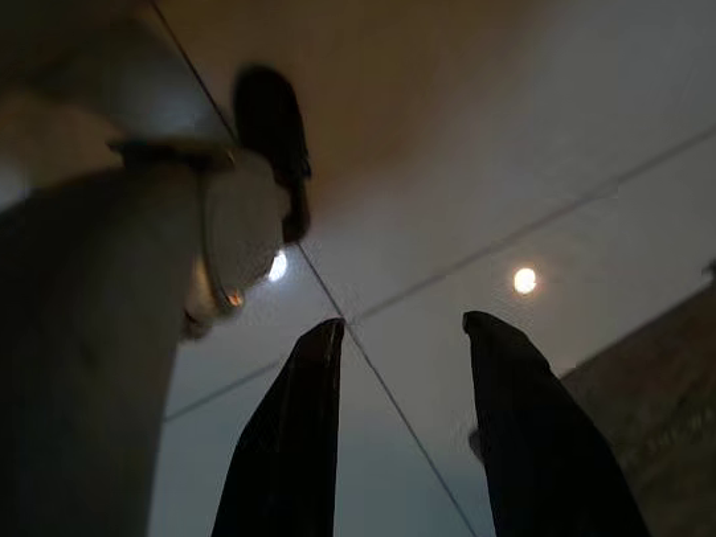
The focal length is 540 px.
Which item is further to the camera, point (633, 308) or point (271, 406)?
point (633, 308)

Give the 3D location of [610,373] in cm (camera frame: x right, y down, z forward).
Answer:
(30.1, 12.5, 63.9)

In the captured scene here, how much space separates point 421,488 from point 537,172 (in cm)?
40.5

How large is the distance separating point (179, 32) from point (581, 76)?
40.7cm

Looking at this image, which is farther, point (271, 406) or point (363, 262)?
point (363, 262)

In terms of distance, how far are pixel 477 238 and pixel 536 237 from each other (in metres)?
0.07

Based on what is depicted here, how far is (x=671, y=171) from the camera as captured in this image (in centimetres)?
58.4

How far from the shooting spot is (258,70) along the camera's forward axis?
0.52 metres

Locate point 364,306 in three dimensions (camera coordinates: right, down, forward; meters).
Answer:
(0.007, 0.042, 0.602)

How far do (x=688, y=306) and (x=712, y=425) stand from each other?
16.0cm

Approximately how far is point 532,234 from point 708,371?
0.28 metres

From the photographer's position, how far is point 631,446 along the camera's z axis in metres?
0.66

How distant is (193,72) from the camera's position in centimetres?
52.4

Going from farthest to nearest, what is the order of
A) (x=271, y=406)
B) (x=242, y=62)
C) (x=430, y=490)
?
(x=430, y=490) > (x=242, y=62) > (x=271, y=406)

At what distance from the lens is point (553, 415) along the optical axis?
78 mm

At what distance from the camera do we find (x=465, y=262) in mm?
598

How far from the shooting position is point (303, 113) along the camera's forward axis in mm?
537

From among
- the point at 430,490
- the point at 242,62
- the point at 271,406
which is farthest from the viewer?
the point at 430,490

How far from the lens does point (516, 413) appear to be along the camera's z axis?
80 mm

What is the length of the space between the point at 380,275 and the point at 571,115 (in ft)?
0.87

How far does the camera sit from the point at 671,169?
58.4 centimetres

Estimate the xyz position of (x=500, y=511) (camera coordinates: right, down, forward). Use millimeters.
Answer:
(22, 38, 84)

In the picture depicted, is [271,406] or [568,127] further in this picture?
[568,127]
